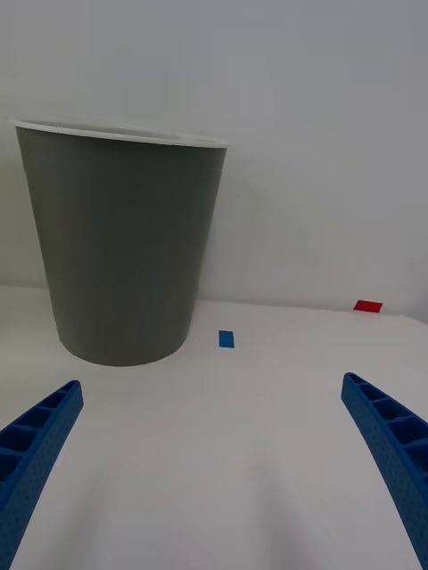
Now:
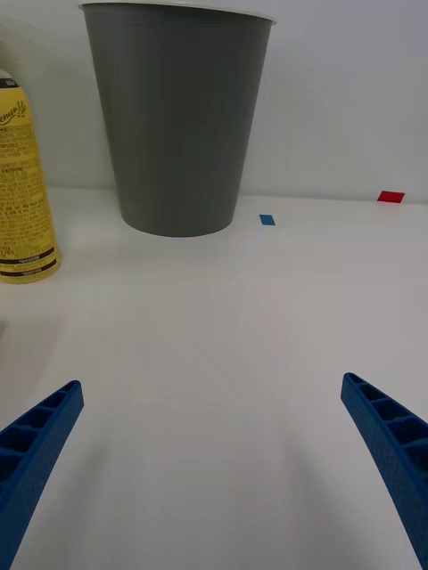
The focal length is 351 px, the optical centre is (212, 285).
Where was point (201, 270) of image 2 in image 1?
[130, 422]
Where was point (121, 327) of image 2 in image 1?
out of view
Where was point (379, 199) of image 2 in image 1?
[355, 308]
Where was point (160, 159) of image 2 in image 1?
[94, 285]
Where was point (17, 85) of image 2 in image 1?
out of view
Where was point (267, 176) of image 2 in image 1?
[233, 281]
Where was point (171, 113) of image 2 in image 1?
[105, 241]
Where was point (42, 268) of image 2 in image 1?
out of view
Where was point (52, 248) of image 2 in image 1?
out of view
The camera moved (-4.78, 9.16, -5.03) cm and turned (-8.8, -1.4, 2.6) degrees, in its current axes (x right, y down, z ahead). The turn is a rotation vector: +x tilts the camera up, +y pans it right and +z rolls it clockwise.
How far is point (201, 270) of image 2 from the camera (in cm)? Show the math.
In image 1: (130, 422)
Lens distortion: small
Corrected for the turn = (130, 422) rotated by (8.8, 1.4, -2.6) degrees = (147, 366)
Shift in y = 366 − 270 = 96 px
Pixels from centre = 366 − 285 = 81 px
Depth = (focal length × move down − pixels from centre × move ahead) ÷ shift = (351 × 9.16 − 81 × (-5.03)) ÷ 96 = (3215.16 − (-407.43)) ÷ 96 = 3622.59 ÷ 96 = 37.7 cm
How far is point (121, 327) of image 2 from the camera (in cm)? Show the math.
In image 1: out of view, so can't triangulate
Depth ≈ 28.9 cm
